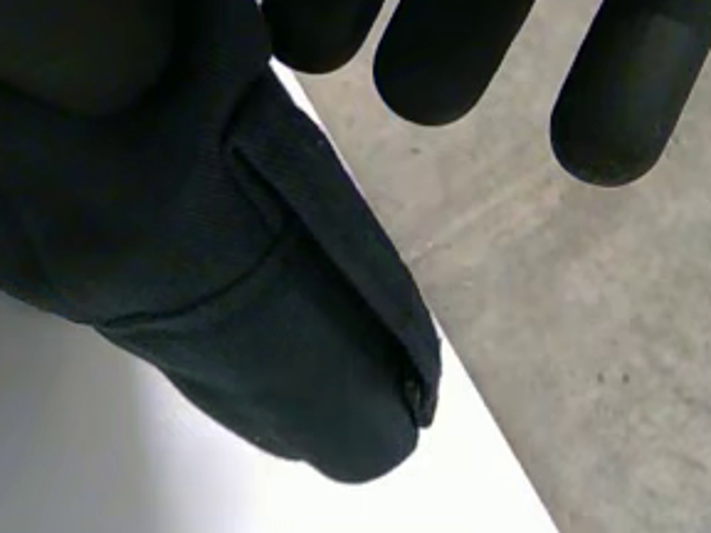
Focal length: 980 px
Input: What depth does the camera see the spot at pixel (453,334) at?
[1] 279 millimeters
[2] 527 millimeters
Output: 2
Input: Tell me the distance between the camera and the spot at pixel (490,154).
[1] 1130 millimeters
[2] 534 millimeters
Output: 2
Input: In this picture, how far from the camera is the spot at pixel (677,363)?
[1] 742 millimeters
[2] 479 millimeters
[3] 1149 millimeters
[4] 1780 millimeters
Output: 2
Input: How far does the camera sit from the spot at pixel (586,502)?
[1] 795 millimeters
[2] 298 millimeters
[3] 487 millimeters
Output: 3
Input: Checking: how far is the spot at pixel (482,164) from my camera right now?
[1] 762 millimeters
[2] 535 millimeters
[3] 376 millimeters
[4] 1085 millimeters
Output: 2
